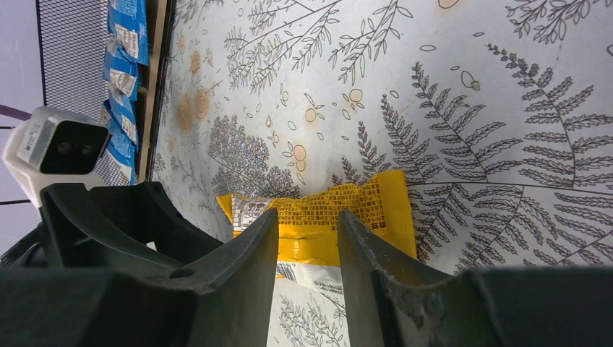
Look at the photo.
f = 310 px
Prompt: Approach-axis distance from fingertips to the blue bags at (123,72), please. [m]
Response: 0.220

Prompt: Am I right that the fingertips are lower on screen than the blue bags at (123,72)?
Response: yes

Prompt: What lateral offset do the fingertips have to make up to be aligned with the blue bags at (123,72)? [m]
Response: left: 0.201

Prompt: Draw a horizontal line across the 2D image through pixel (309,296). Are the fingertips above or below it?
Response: above

